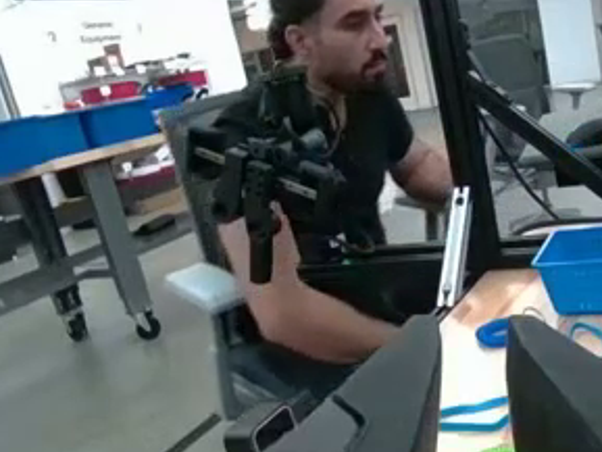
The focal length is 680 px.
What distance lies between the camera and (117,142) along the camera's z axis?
3327 mm

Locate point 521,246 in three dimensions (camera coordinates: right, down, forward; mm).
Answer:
(273, 26, 810)

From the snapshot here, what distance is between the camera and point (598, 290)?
596 mm

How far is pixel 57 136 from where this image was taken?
3137 mm

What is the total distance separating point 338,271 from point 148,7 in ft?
14.179

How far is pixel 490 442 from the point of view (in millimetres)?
459

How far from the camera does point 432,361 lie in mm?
86

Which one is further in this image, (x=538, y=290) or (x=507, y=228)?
(x=507, y=228)

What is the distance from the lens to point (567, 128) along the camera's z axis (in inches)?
48.83

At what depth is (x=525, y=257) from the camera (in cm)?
78.7

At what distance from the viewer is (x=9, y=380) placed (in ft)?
11.605

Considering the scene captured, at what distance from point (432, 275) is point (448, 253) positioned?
110 mm

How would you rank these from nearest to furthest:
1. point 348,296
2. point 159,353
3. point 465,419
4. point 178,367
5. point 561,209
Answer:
1. point 465,419
2. point 561,209
3. point 348,296
4. point 178,367
5. point 159,353

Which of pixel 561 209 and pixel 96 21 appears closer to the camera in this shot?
pixel 561 209

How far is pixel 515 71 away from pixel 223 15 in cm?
216.0

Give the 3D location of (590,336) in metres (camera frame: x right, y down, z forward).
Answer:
(0.256, 0.098, 0.569)

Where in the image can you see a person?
(367, 146)

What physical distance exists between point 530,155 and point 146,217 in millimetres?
4337
